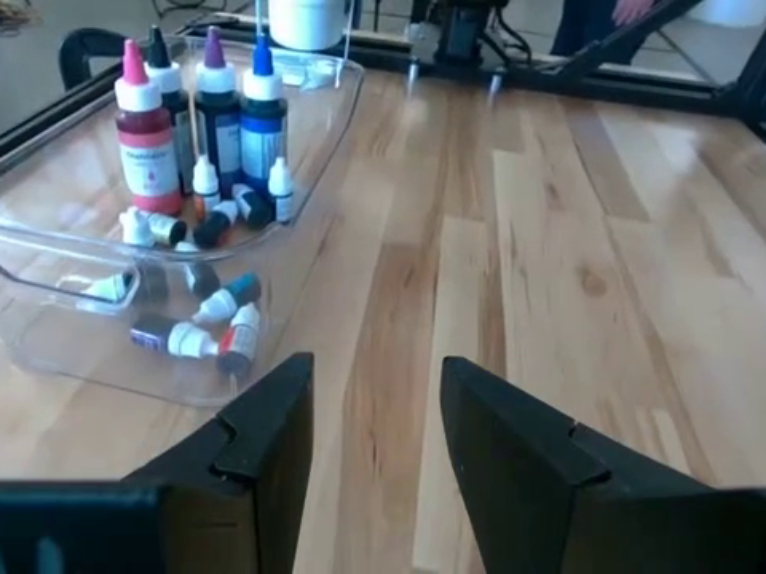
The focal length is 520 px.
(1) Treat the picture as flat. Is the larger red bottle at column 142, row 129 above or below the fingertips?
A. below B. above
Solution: B
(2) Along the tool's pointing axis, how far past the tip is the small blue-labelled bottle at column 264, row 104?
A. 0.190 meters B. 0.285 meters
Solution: B
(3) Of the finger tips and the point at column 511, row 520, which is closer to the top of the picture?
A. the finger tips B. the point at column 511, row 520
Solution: A
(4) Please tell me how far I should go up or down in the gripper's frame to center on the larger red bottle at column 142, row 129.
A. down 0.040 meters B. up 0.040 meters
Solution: B
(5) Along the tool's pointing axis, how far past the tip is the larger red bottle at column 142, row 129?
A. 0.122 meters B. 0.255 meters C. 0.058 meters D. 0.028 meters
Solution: B
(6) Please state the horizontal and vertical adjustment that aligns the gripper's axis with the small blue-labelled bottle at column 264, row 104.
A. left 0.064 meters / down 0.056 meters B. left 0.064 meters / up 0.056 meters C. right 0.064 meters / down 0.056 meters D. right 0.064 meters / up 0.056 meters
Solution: B
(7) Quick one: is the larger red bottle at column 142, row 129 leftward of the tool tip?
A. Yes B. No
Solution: A
